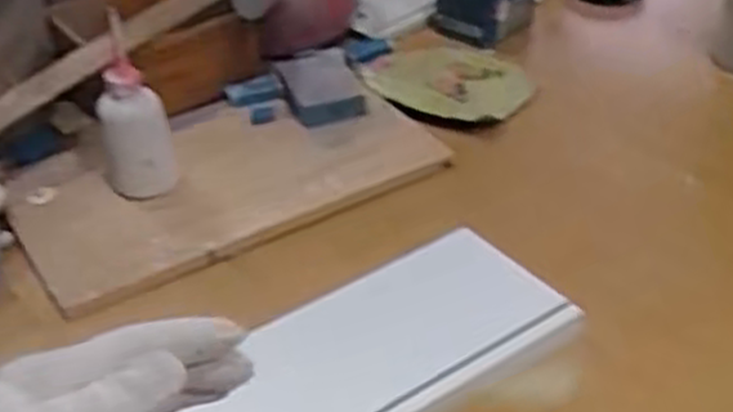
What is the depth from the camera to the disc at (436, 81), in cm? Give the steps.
Opposite edges: (362, 67), (528, 103)
Real span parallel to the image plane ≈ 18.7 cm
Span in the image = √((528 − 362)² + (103 − 67)²) = 170 px
Focal length ≈ 910 px
Distance from the camera = focal length × real span / span in the image = 910 × 18.7 / 170 = 100.1 cm
